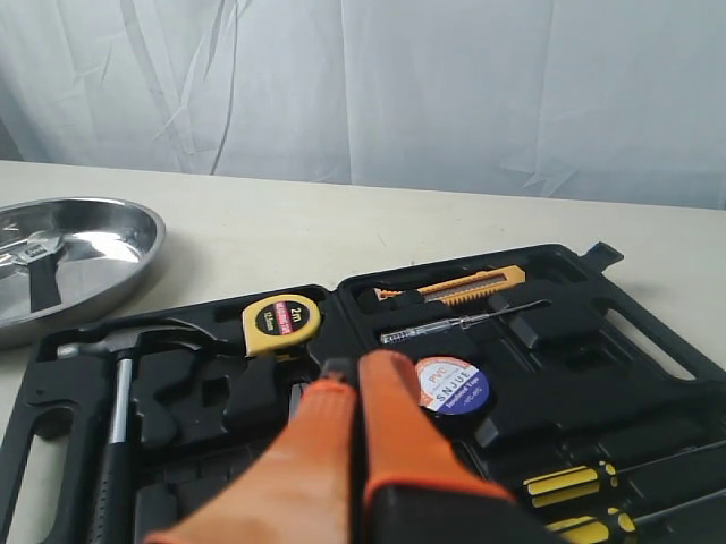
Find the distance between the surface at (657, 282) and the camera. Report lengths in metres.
0.50 m

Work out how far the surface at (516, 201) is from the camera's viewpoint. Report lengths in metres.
0.66 m

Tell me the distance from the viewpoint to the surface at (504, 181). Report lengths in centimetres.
73 cm

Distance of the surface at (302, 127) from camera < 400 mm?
no

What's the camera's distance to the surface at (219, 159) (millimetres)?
838 mm

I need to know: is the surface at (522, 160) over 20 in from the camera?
yes

